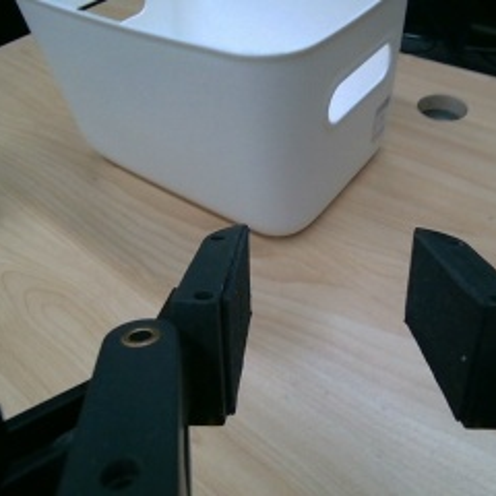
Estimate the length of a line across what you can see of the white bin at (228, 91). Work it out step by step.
Real size ≈ 25.0 cm
Edges: (75, 117), (383, 117)
Size in the image = 383 - 75 = 308 px
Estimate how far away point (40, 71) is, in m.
0.54
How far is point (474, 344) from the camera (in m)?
0.07
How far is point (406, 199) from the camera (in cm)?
36.3
